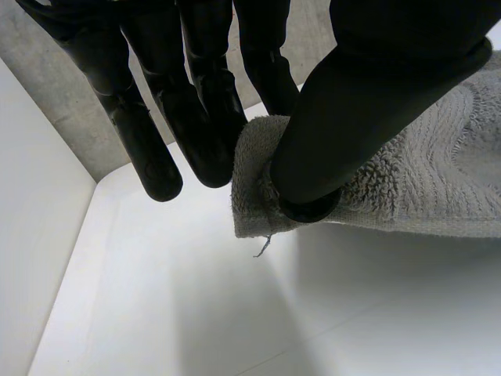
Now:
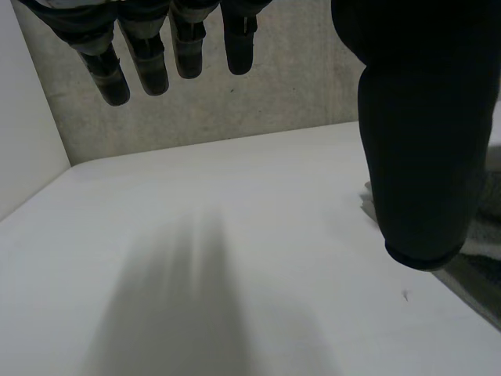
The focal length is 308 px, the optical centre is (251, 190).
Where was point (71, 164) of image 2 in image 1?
[96, 181]
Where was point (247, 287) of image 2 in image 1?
[325, 257]
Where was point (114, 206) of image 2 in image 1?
[166, 213]
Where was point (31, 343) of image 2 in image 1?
[177, 345]
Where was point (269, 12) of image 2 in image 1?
out of view
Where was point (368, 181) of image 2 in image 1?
hidden
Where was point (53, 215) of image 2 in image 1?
[115, 235]
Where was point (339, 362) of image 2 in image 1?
[424, 297]
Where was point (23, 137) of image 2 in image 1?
[52, 171]
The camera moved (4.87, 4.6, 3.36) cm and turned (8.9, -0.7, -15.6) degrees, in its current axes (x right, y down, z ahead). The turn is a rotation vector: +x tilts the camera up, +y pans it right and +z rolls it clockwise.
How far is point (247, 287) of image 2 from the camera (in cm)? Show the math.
In image 1: (325, 257)
Lens distortion: small
With the camera's turn undone = (325, 257) rotated by (-8.9, 0.7, 15.6) degrees = (304, 328)
Disparity in x = 304 - 247 = 57 px
Pixels from centre = 304 - 251 = 53 px
Depth = (focal length * move right - pixels from centre * move ahead) / disparity = (308 * 4.87 - 53 * 3.36) / 57 = (1499.96 - 178.08) / 57 = 1321.88 / 57 = 23.2 cm
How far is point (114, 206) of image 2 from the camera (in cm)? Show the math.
In image 1: (166, 213)
Lens distortion: small
With the camera's turn undone = (166, 213) rotated by (-8.9, 0.7, 15.6) degrees = (159, 237)
Disparity in x = 159 - 114 = 45 px
Pixels from centre = 159 - 251 = -92 px
Depth = (focal length * move right - pixels from centre * move ahead) / disparity = (308 * 4.87 - (-92) * 3.36) / 45 = (1499.96 - (-309.12)) / 45 = 1809.08 / 45 = 40.2 cm
